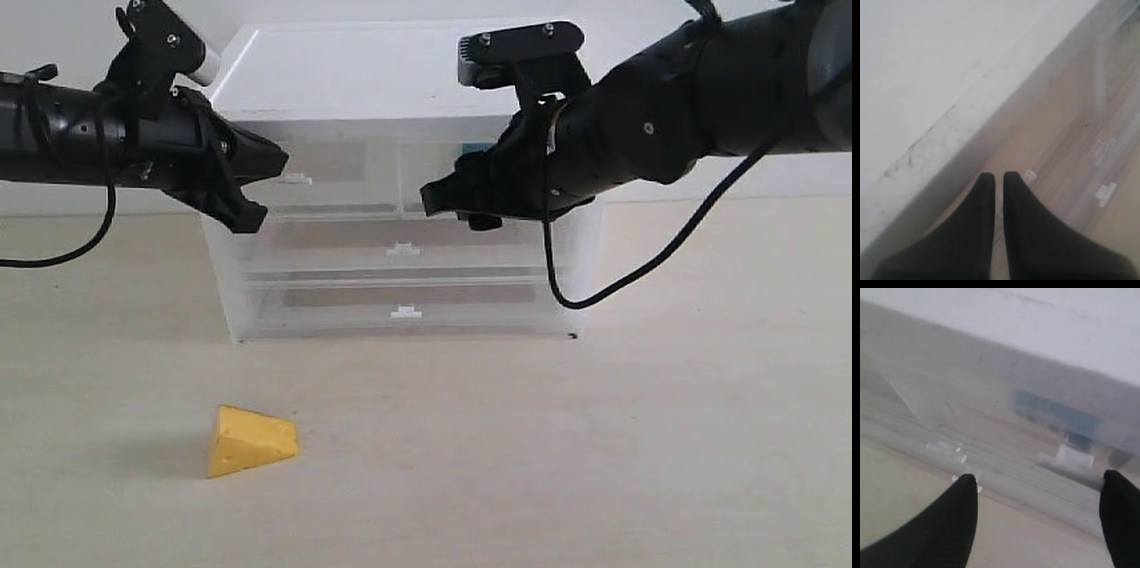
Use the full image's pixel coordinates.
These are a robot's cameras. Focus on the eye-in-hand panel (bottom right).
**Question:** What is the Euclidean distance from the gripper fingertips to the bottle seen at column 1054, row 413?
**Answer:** 3.7 centimetres

